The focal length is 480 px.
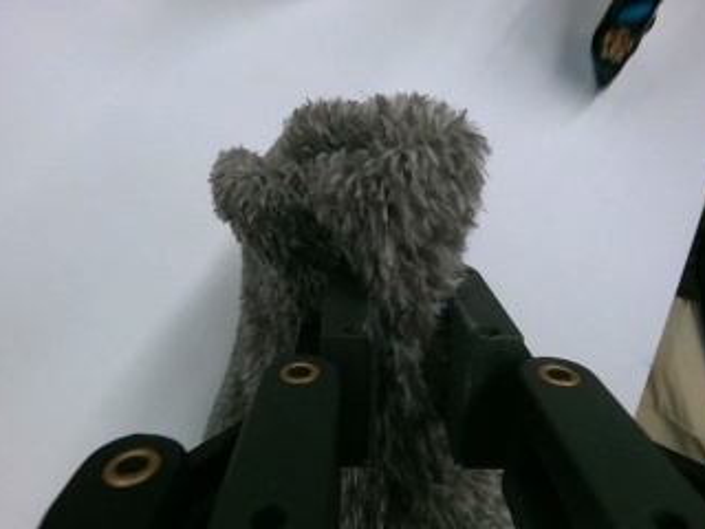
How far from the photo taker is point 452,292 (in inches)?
3.51

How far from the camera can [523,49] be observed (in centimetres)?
34.0

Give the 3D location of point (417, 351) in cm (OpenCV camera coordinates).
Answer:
(1.2, 1.6, 8.9)

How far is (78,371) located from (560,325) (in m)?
0.265

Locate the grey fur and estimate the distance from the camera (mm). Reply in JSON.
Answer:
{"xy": [375, 208], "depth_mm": 89}

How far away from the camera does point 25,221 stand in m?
0.290

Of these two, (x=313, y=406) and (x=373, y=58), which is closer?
(x=313, y=406)

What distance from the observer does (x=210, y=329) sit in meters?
0.265

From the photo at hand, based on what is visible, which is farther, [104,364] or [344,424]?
[104,364]

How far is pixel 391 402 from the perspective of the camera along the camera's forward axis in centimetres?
9.2

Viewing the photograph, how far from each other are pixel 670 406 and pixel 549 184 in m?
0.194

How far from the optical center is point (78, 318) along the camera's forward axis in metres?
0.268

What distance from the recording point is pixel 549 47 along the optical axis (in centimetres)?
34.0

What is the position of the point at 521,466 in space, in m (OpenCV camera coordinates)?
(0.026, 0.031, 0.072)

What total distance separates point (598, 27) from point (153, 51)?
1.002 ft

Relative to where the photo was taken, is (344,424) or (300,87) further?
(300,87)

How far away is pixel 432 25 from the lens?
1.142 feet

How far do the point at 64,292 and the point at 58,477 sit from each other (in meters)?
0.099
